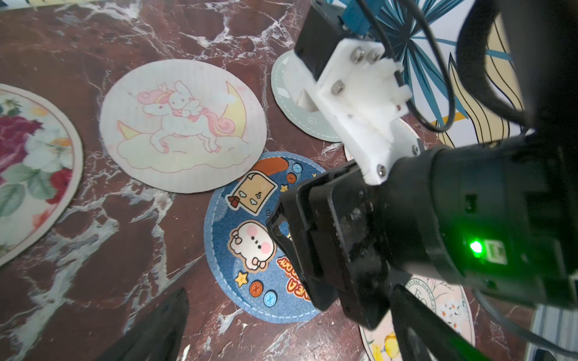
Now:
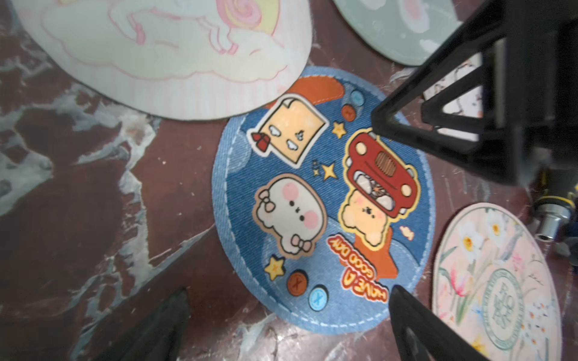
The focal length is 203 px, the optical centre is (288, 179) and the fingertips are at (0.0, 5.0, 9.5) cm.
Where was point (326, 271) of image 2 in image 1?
[276, 281]
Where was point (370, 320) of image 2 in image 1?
[307, 314]
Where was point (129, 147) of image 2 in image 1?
[158, 211]
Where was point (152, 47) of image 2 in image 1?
[172, 154]
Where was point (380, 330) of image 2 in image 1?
[316, 322]
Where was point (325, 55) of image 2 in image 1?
[276, 143]
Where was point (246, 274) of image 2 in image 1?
[223, 283]
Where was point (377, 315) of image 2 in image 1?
[313, 310]
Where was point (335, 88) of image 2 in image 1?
[282, 163]
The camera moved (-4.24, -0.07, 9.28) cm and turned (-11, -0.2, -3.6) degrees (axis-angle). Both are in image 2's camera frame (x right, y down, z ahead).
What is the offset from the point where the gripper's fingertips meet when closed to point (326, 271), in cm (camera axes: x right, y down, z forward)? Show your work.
Match in image 1: (276, 281)
Lens distortion: small
Corrected for the turn = (276, 281) rotated by (11, 0.2, 3.6) degrees = (273, 235)
Shift in x = 273 − 326 = -53 px
Pixels from centre = 273 − 288 = -15 px
Depth = (focal length × move right − pixels from centre × move ahead) ÷ shift = (203 × (-4.24) − (-15) × 9.28) ÷ (-53) = (-860.72 − (-139.2)) ÷ (-53) = -721.52 ÷ (-53) = 13.6 cm
Right of the camera ≈ 2.6 cm
Down from the camera ≈ 5.8 cm
Offset = (right, down, depth) − fingertips = (2.6, 5.8, 13.6) − (0.0, 5.0, 9.5) = (2.6, 0.8, 4.1) cm
Is that point where the fingertips would close? no
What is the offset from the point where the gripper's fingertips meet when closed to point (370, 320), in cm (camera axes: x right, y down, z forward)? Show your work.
Match in image 1: (307, 314)
Lens distortion: small
Corrected for the turn = (307, 314) rotated by (11, 0.2, 3.6) degrees = (299, 264)
Shift in x = 299 − 370 = -71 px
Pixels from centre = 299 − 288 = 11 px
Depth = (focal length × move right − pixels from centre × move ahead) ÷ shift = (203 × (-4.24) − 11 × 9.28) ÷ (-71) = (-860.72 − 102.08) ÷ (-71) = -962.8 ÷ (-71) = 13.6 cm
Right of the camera ≈ 5.5 cm
Down from the camera ≈ 8.9 cm
Offset = (right, down, depth) − fingertips = (5.5, 8.9, 13.6) − (0.0, 5.0, 9.5) = (5.5, 3.9, 4.1) cm
Is that point where the fingertips would close? no
